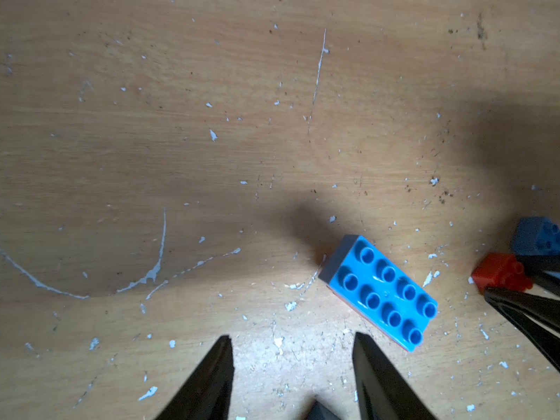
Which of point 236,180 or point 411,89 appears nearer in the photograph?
point 236,180

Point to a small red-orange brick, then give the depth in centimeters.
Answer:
[498,276], 19.2 centimeters

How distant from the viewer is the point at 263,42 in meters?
0.184

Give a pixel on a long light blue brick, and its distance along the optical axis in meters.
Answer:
(382,291), 0.149 meters

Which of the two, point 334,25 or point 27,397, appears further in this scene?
point 334,25

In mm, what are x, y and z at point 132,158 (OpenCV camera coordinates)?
(-99, -32, 163)

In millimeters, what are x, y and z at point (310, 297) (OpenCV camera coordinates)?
(24, 63, 181)

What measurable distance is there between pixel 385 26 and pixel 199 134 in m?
0.185

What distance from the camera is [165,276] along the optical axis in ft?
0.535

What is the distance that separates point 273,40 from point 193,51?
0.061 metres

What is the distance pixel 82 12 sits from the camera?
0.162m

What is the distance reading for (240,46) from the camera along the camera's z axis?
18.1 centimetres

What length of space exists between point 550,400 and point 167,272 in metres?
0.375

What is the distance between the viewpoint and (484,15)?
228 millimetres

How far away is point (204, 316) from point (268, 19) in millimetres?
215

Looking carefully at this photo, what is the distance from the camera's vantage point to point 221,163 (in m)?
0.174

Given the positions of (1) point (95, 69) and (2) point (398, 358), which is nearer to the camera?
(1) point (95, 69)

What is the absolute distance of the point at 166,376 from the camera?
16.0 cm

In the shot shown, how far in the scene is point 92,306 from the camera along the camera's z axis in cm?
15.5
